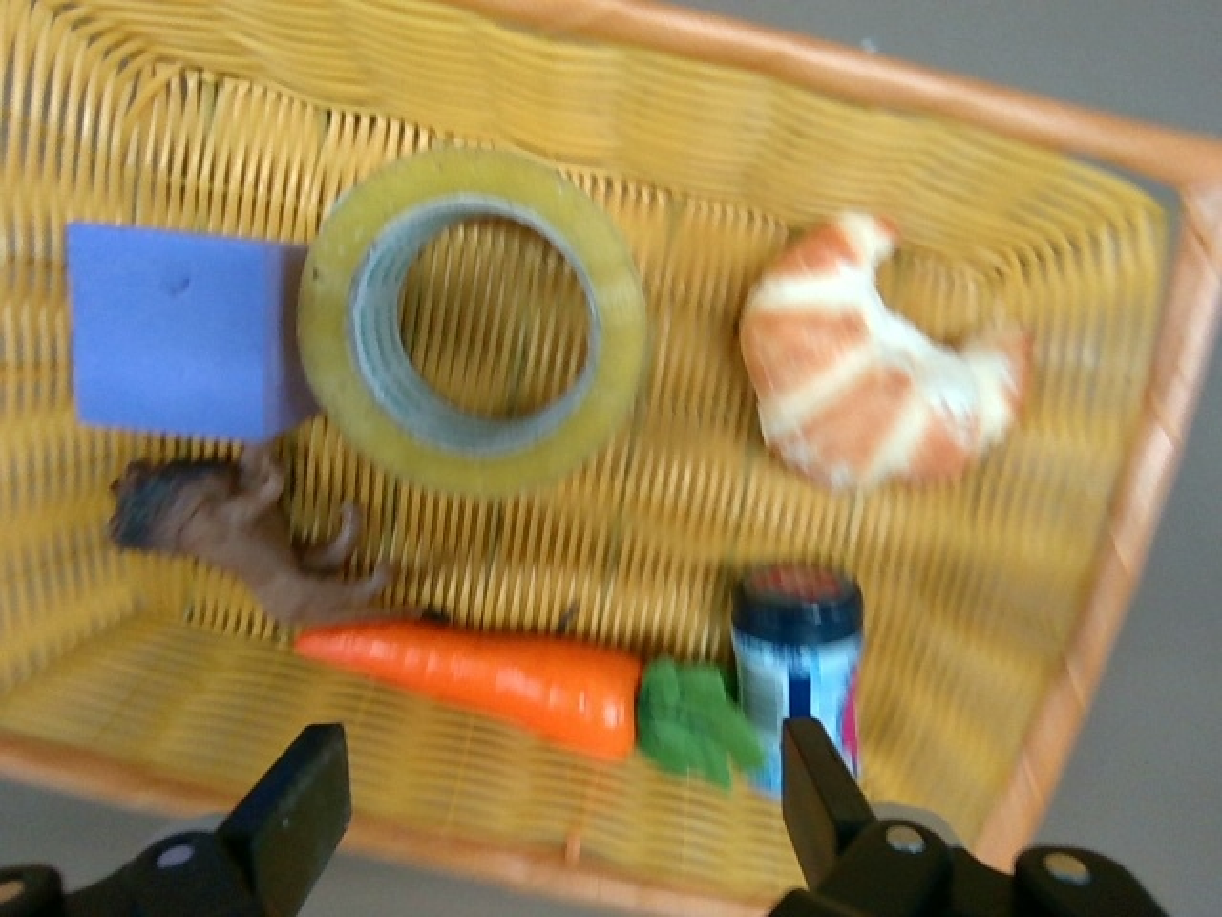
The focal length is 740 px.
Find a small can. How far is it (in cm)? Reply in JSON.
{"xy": [795, 635], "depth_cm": 26.1}
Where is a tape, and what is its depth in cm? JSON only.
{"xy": [367, 383], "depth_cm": 24.2}
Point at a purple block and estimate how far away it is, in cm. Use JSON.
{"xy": [184, 316], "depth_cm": 22.5}
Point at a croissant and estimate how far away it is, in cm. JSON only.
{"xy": [867, 402], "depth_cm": 23.7}
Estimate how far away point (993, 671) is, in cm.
27.0
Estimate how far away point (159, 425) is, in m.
0.23
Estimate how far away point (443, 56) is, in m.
0.22
